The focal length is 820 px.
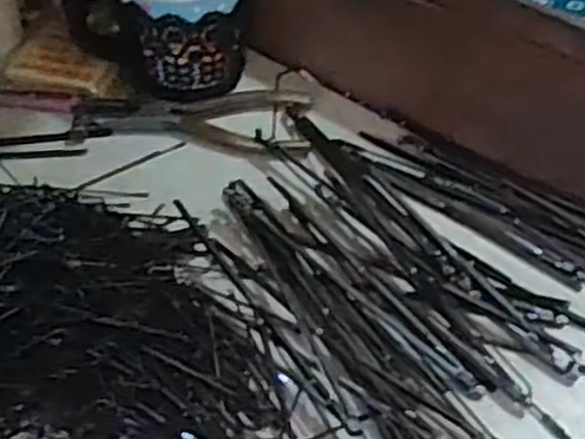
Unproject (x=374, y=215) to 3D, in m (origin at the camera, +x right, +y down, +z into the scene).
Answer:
(0.050, -0.003, 0.503)

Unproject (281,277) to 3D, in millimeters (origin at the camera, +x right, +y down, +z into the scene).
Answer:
(-6, 34, 479)

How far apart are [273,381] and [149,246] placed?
120mm

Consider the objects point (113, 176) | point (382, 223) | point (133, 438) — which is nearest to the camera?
point (133, 438)

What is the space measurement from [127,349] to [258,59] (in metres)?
0.303

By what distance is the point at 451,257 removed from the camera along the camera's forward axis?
19.06 inches

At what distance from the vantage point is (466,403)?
426mm

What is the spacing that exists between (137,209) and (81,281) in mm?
77

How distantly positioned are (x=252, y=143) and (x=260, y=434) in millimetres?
226

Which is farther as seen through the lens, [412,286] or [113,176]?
[113,176]

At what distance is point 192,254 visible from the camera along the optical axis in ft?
1.634

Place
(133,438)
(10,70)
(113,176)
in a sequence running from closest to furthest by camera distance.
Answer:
(133,438)
(113,176)
(10,70)

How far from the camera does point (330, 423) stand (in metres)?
0.412

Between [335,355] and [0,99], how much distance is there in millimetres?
343

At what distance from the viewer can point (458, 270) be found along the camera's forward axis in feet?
1.571

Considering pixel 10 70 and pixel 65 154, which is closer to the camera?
pixel 65 154

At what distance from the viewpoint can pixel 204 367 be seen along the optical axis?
0.436 metres

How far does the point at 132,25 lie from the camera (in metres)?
0.583

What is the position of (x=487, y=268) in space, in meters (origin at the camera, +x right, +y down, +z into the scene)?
(0.116, 0.029, 0.491)

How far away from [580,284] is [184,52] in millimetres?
308

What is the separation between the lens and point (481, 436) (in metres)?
0.410

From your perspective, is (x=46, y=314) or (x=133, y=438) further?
(x=46, y=314)

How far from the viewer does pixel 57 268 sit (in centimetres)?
46.9
